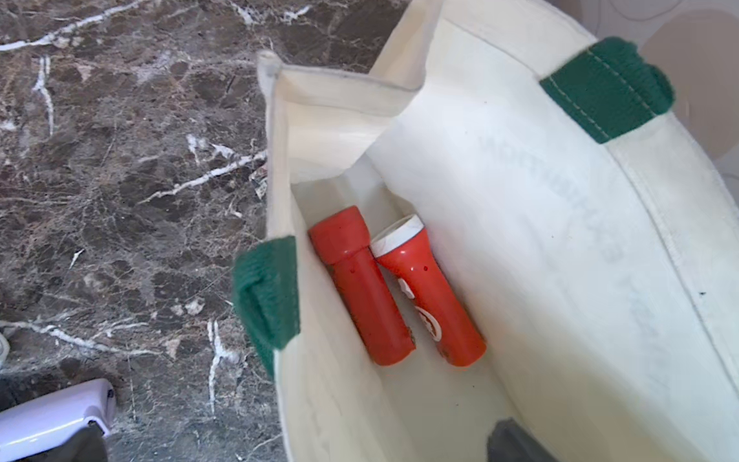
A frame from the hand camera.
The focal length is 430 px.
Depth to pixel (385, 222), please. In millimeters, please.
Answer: About 388 mm
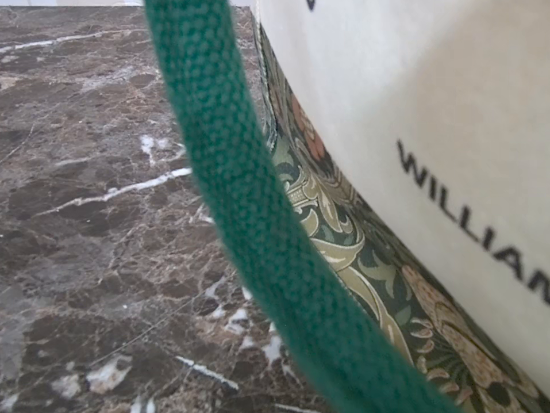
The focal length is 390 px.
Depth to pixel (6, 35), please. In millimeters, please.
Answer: About 341 mm
